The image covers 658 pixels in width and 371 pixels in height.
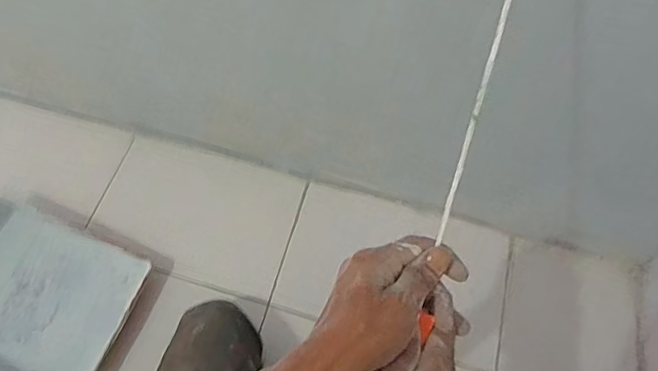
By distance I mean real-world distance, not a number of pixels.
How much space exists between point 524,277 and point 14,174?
1111mm

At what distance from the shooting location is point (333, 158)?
103.7 cm

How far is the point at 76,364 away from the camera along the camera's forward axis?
0.794m

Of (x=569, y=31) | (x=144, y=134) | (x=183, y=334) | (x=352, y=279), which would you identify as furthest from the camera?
(x=144, y=134)

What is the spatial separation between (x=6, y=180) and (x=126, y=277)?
0.477 m

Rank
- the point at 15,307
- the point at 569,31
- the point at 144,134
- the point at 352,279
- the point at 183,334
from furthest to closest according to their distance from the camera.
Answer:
the point at 144,134
the point at 15,307
the point at 183,334
the point at 569,31
the point at 352,279

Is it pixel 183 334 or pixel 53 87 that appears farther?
pixel 53 87

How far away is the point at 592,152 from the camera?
0.791 metres

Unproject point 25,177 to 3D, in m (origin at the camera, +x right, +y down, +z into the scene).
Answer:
(-0.724, -0.020, 1.119)

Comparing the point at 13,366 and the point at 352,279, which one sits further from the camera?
the point at 13,366

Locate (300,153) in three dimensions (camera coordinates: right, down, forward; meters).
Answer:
(-0.063, -0.066, 1.054)

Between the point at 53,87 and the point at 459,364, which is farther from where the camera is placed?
the point at 53,87

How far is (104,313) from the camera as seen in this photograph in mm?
841

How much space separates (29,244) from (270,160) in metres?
0.511

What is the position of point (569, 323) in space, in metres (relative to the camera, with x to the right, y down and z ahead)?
(0.405, 0.237, 0.916)

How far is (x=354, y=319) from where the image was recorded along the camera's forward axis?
36.5 centimetres

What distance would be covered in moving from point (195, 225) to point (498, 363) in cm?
60.0

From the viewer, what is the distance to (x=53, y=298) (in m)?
0.866

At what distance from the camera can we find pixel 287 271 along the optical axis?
943 millimetres

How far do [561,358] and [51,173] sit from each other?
1.138m

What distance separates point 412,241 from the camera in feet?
1.353

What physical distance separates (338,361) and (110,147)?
102.3 centimetres

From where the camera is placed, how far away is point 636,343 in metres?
0.919
